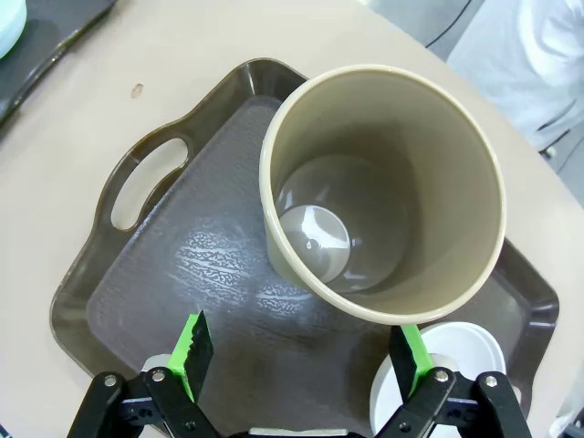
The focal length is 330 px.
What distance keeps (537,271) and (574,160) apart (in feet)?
4.331

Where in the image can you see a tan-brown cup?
(383,192)

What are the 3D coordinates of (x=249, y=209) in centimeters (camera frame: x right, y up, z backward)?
(-3.3, 1.3, -25.3)

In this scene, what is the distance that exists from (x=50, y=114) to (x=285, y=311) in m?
0.288

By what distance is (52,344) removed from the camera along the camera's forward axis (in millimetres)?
216

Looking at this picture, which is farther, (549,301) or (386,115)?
(549,301)

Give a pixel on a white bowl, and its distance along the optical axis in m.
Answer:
[477,350], 0.218 m

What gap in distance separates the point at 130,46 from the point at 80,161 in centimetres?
12.7

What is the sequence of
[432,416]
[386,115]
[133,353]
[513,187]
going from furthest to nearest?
[513,187] > [133,353] > [386,115] > [432,416]

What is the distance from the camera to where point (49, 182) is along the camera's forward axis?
0.238 meters

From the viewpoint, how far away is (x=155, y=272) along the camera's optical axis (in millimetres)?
235

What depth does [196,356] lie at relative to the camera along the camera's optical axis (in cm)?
11.3

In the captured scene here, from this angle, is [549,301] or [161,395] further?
[549,301]

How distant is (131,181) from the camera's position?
0.248 m

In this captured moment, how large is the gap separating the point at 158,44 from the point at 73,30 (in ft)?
0.393

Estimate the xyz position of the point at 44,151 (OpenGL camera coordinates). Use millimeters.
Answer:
(-232, 69, -242)

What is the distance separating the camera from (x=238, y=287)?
242 mm

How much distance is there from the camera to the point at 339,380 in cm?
23.9

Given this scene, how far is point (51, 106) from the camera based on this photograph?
249 mm
